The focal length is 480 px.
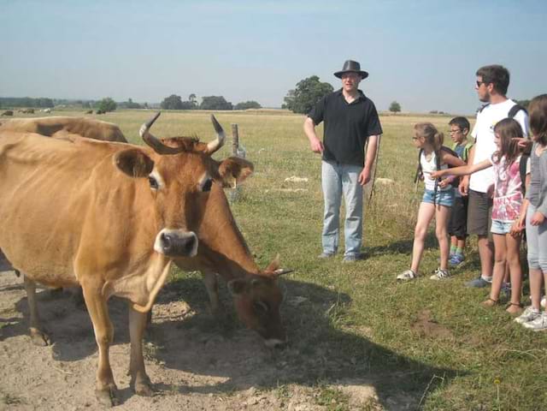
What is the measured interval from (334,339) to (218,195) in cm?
207

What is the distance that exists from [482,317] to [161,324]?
365 cm

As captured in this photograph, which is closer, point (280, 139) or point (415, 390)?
point (415, 390)

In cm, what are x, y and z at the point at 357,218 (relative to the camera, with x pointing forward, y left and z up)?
(741, -129, -20)

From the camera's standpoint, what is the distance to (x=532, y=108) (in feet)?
15.4

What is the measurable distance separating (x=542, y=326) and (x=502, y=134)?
6.65 feet

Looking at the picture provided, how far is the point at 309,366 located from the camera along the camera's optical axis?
4711 mm

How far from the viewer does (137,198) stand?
4137mm

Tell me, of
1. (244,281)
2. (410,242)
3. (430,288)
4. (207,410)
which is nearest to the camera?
(207,410)

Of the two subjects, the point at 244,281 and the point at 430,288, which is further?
the point at 430,288

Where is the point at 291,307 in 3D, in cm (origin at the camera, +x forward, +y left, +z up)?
(591, -21, -125)

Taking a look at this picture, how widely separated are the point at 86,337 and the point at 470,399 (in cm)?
391

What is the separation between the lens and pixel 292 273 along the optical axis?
7031mm

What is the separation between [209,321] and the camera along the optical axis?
18.7 ft

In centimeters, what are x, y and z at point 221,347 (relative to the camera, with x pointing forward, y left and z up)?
(520, 55, -152)

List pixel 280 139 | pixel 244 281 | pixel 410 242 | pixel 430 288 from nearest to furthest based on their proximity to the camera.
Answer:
pixel 244 281
pixel 430 288
pixel 410 242
pixel 280 139

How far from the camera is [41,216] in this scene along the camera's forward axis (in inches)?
181

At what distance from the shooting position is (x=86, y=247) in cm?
410

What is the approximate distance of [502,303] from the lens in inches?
224

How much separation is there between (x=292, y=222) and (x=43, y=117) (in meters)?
4.99

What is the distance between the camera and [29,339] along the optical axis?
5.29 meters

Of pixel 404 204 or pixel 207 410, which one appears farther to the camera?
pixel 404 204

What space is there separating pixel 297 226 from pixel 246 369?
5.01 meters
